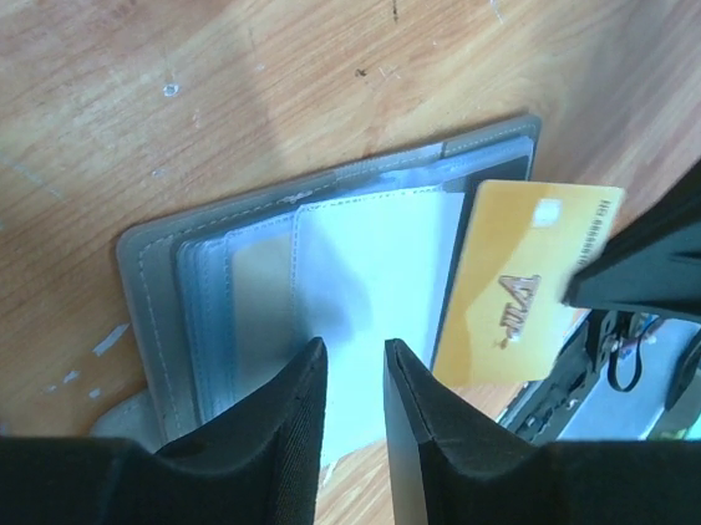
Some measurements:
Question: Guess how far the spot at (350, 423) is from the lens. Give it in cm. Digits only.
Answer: 17.4

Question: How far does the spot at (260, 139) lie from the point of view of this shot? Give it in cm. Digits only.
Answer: 12.4

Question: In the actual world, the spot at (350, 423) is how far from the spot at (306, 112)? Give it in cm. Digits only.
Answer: 9.9

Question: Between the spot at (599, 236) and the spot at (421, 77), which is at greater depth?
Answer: spot at (599, 236)

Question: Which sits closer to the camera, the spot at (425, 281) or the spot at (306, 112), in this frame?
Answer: spot at (306, 112)

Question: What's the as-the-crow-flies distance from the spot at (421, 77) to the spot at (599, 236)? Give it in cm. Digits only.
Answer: 8.7

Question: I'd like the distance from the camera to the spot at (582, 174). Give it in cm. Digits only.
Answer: 26.3

